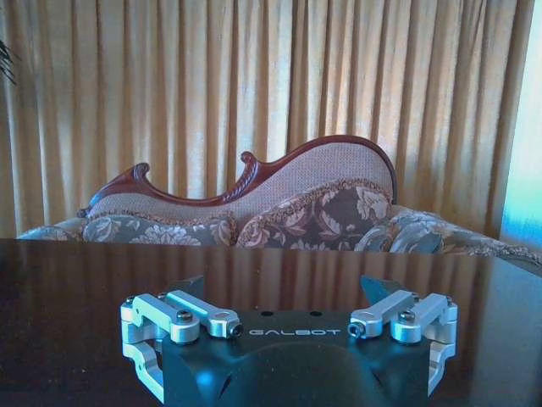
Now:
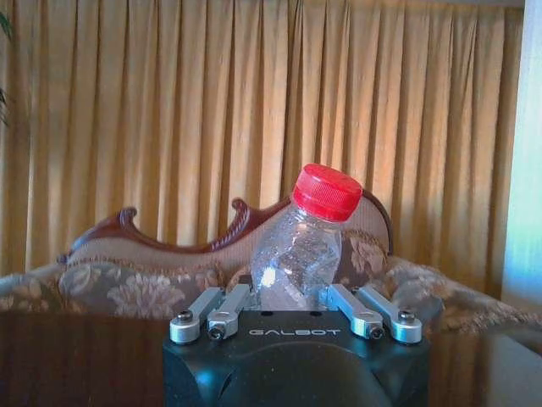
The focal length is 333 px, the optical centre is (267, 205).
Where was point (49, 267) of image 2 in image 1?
[72, 220]
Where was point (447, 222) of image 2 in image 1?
[450, 173]
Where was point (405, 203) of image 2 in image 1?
[409, 155]
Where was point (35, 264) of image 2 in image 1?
[54, 220]
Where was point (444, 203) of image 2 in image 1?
[447, 155]
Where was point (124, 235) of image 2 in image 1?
[140, 189]
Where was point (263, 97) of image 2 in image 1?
[268, 49]
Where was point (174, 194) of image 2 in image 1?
[182, 150]
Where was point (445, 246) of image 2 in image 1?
[447, 196]
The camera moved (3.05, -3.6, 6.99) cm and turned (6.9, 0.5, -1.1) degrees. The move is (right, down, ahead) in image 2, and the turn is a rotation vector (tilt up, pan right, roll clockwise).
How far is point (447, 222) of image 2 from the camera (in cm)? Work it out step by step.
Same point in image 1: (450, 173)
Lens distortion: small
Corrected for the turn = (450, 173) rotated by (-6.9, -0.5, 1.1) degrees = (446, 217)
Disparity in y = 217 − 222 = -5 px, too small to triangulate
Depth ≈ 229.8 cm
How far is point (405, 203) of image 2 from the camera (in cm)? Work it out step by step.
Same point in image 1: (409, 155)
Lens distortion: small
Corrected for the turn = (409, 155) rotated by (-6.9, -0.5, 1.1) degrees = (405, 198)
Disparity in y = 198 − 203 = -5 px, too small to triangulate
Depth ≈ 229.1 cm
